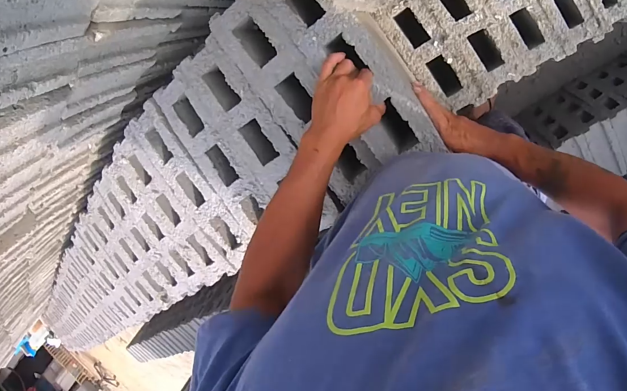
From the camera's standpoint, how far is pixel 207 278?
0.800 meters

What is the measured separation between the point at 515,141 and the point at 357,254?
0.313 metres

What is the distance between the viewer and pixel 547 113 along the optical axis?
3.080 feet

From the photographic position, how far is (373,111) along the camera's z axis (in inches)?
18.04

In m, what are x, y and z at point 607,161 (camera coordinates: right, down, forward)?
(0.806, -0.107, 0.712)

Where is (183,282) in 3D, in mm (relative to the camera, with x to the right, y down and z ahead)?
(-347, 220, 852)

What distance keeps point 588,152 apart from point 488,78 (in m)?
0.447

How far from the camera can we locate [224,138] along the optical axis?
602 mm

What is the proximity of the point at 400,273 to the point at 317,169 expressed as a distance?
9.03 inches

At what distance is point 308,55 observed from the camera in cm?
47.6

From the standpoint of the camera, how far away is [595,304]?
0.459 feet

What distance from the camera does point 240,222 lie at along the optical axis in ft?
2.224

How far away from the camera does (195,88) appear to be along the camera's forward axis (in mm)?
572

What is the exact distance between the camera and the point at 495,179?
33.7 centimetres

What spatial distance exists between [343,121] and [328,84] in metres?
0.061

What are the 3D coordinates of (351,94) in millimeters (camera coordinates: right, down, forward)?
(46, -131, 436)
